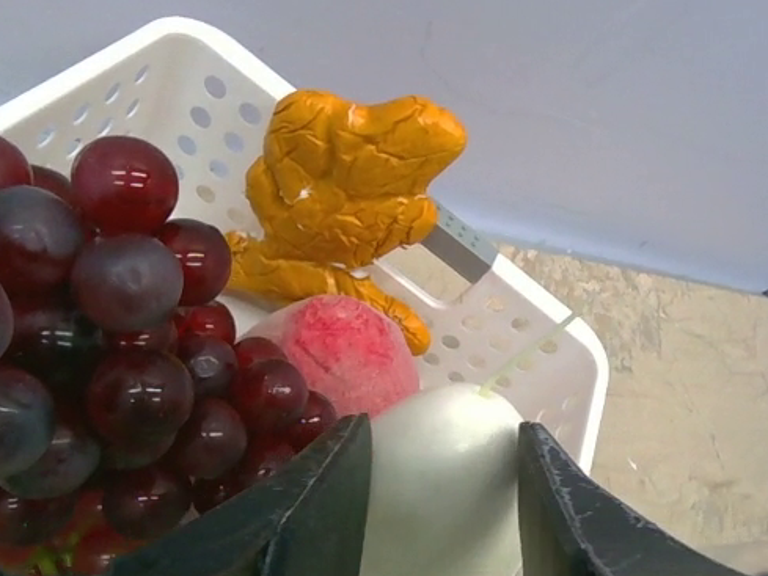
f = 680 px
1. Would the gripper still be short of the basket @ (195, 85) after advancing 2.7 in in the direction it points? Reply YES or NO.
YES
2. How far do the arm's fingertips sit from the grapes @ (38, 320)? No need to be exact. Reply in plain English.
The distance from the fingertips to the grapes @ (38, 320) is 8 cm.
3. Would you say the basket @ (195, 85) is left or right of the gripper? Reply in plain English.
Relative to my fingers, the basket @ (195, 85) is on my left.
